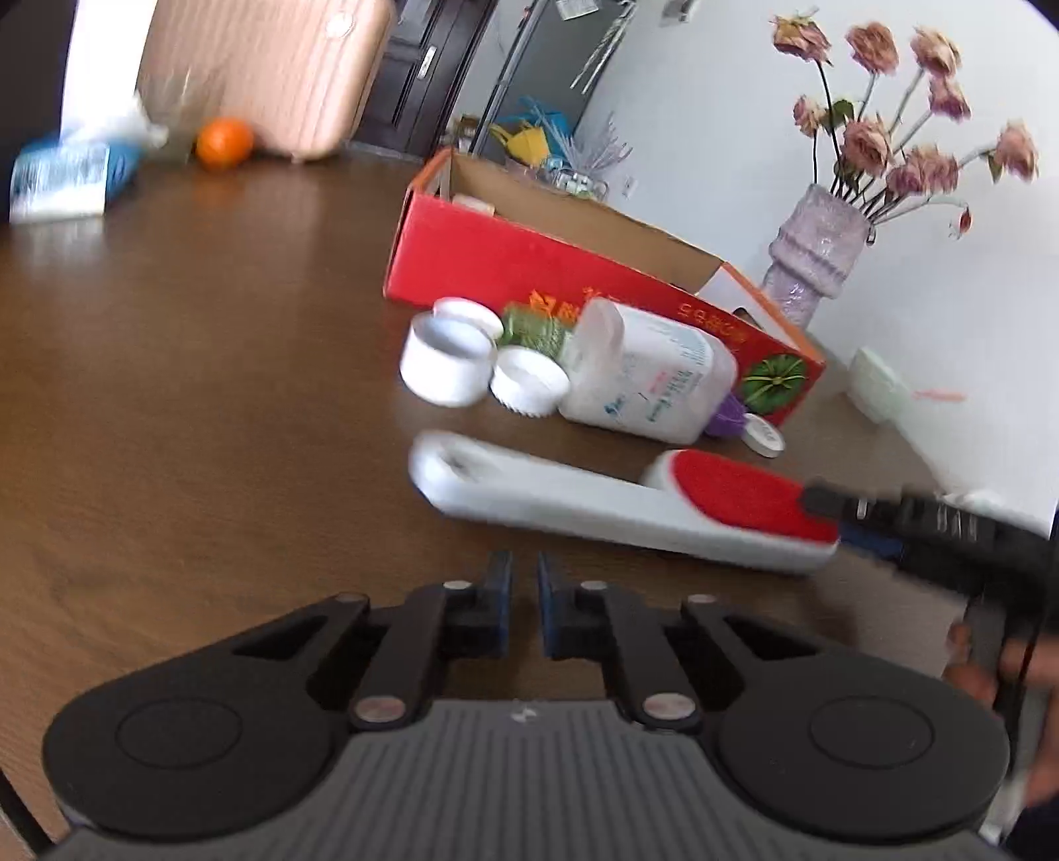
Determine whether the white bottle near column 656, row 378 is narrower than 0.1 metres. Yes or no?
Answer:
yes
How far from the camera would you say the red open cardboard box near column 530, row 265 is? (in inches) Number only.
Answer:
10.7
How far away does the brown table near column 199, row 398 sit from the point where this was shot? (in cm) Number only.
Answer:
17.0
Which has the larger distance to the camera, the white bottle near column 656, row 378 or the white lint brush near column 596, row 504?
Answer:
white bottle
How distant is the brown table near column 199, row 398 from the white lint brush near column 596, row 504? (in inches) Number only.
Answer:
6.5
